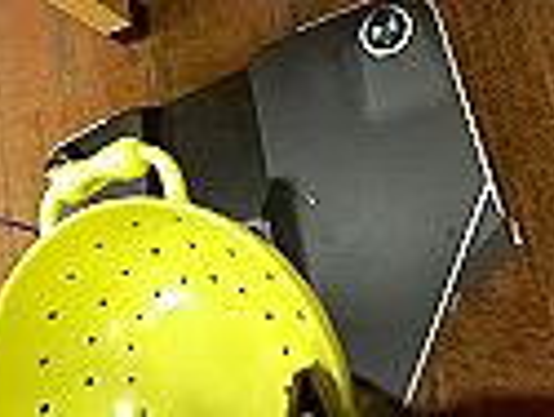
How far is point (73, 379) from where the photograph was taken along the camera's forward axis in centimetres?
14.4

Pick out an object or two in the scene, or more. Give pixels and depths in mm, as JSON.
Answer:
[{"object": "yellow perforated bowl", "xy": [161, 317], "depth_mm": 154}]

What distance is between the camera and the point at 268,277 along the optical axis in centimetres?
13.9

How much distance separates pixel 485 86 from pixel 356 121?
34.3cm

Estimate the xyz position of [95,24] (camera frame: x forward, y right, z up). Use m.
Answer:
(0.861, -0.396, 0.402)

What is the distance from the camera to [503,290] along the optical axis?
25.75 inches

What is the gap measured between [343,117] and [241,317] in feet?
1.163

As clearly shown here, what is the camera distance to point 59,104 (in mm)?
1061

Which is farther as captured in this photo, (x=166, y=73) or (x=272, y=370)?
(x=166, y=73)

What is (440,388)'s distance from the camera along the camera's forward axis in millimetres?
691

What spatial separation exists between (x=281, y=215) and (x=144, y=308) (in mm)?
323

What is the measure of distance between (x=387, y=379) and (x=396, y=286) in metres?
0.092

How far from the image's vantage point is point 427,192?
41.2 cm

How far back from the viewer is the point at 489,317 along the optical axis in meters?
0.662

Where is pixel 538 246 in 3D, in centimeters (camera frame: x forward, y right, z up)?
(63.6, 40.7, -5.9)

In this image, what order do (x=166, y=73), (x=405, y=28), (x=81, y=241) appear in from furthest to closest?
(x=166, y=73) > (x=405, y=28) > (x=81, y=241)

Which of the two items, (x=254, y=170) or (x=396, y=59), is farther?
(x=254, y=170)

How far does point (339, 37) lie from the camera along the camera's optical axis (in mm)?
469
